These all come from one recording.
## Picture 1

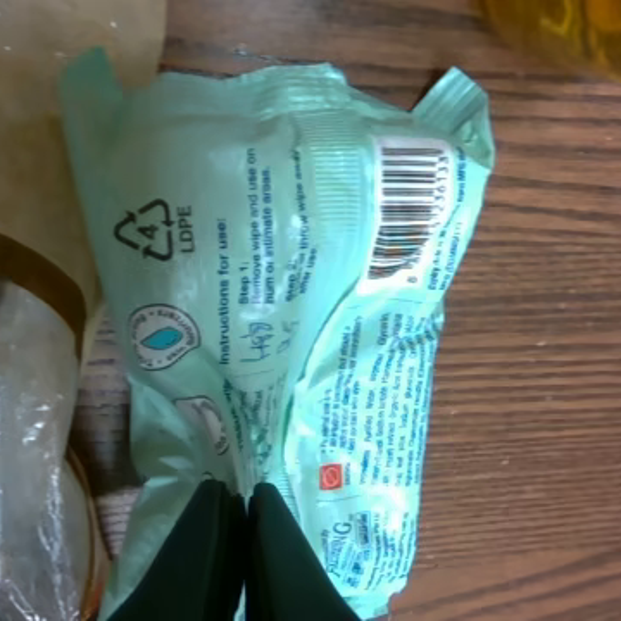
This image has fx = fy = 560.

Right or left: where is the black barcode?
right
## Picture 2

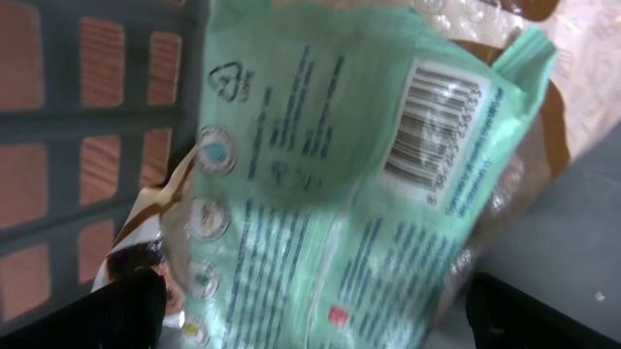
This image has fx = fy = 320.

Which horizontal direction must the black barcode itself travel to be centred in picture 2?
left
